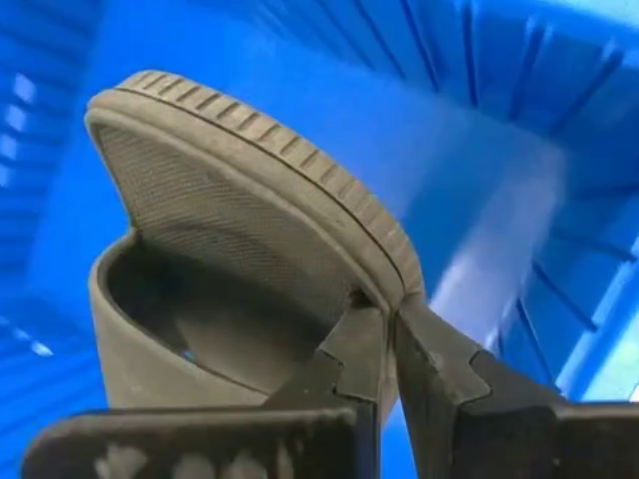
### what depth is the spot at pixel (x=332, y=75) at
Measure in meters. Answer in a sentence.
The distance between the lens and the spot at pixel (x=332, y=75) is 0.394 m.

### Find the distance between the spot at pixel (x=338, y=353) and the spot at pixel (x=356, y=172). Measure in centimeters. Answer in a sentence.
Measured point to point, the spot at pixel (x=338, y=353) and the spot at pixel (x=356, y=172) are 32.9 cm apart.

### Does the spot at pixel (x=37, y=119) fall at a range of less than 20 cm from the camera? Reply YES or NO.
NO

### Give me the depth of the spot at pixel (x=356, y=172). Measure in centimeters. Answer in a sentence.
The range from the camera to the spot at pixel (x=356, y=172) is 39.2 cm.

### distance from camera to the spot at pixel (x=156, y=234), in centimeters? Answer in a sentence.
In this image, the depth of the spot at pixel (x=156, y=234) is roughly 13.6 cm.

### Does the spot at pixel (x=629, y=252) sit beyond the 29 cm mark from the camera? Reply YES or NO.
NO

